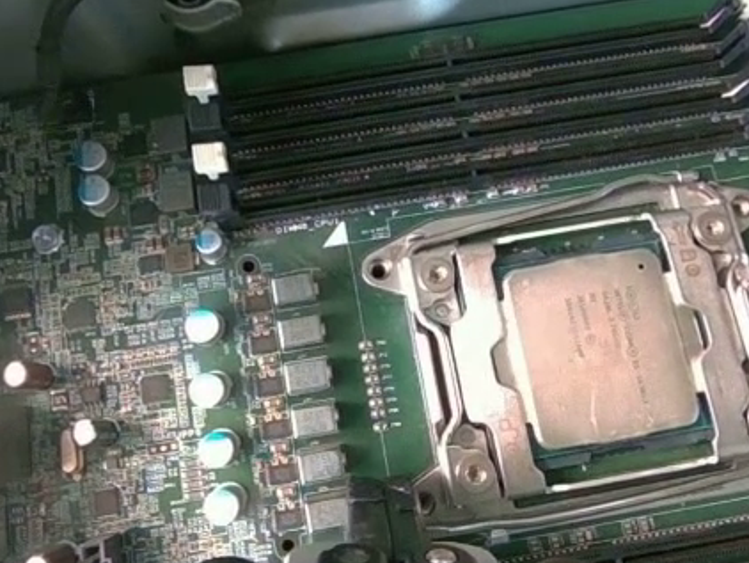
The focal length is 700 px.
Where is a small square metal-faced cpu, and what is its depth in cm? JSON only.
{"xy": [599, 356], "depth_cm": 16.2}
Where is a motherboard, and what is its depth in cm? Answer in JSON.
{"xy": [563, 272], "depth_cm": 16.7}
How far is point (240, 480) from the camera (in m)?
0.164
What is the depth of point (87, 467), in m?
0.165
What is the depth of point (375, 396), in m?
0.168
